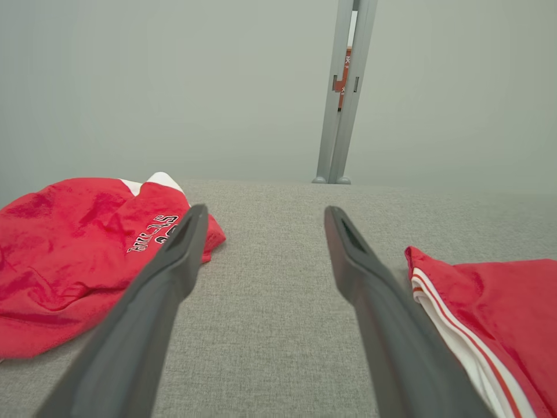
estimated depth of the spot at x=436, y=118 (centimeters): 72.6
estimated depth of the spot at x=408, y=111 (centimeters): 71.4
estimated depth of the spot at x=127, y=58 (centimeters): 61.1
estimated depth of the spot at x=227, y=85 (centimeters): 65.6
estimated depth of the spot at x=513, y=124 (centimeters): 74.2
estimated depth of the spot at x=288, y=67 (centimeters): 64.6
